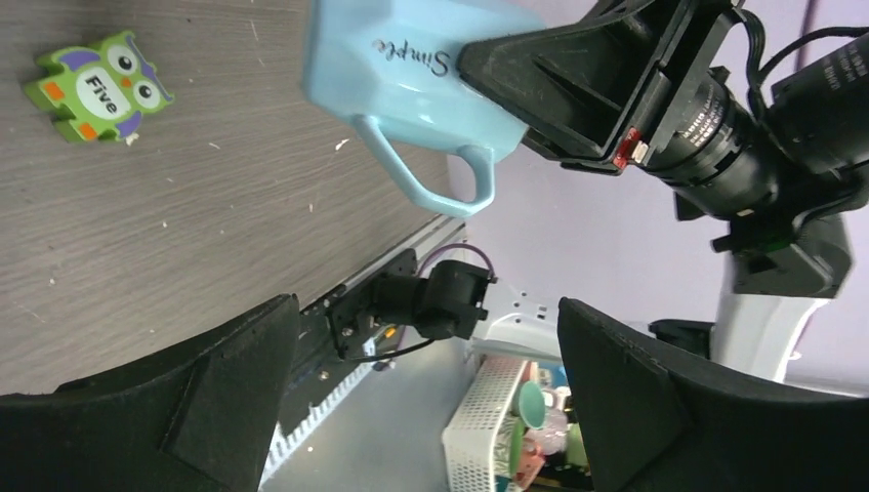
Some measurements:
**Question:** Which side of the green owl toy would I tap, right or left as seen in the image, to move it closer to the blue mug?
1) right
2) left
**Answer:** 2

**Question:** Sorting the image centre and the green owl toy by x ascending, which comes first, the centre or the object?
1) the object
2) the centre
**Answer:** 1

